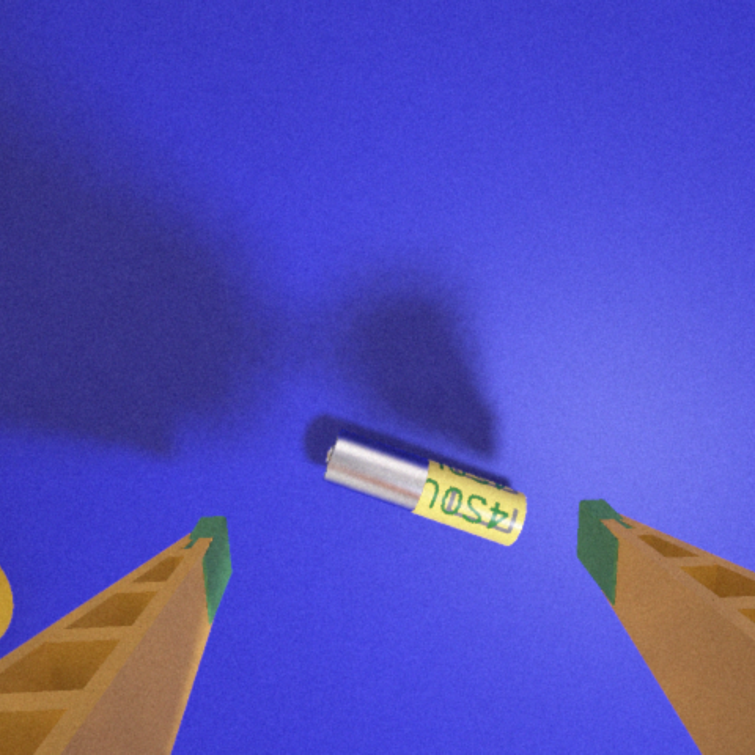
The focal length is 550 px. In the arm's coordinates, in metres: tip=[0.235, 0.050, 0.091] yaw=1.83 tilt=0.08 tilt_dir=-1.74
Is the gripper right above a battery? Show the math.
Battery: at (425, 488)
Where the gripper would land: (402, 494)
Error right in the picture ≈ 0.008 m
Error up in the picture ≈ 0.002 m
Picture right, in the arm's axes = (cos(yaw), sin(yaw)) = (cos(1.83), sin(1.83)) = (-0.256, 0.967)
Picture up, in the arm's axes = (-sin(yaw), cos(yaw)) = (-0.967, -0.256)
Move = error right · picture right + error up · picture up = 0.008 · (-0.256, 0.967) + 0.002 · (-0.967, -0.256) = (-0.004, 0.007) m
New position = tip + move = (0.235, 0.050) + (-0.004, 0.007) = (0.231, 0.057) m
Length of the move = √((-0.004)² + 0.007²) = 0.008 m
Lined up (within 0.02 m)? 0.008 < 0.02, so yes
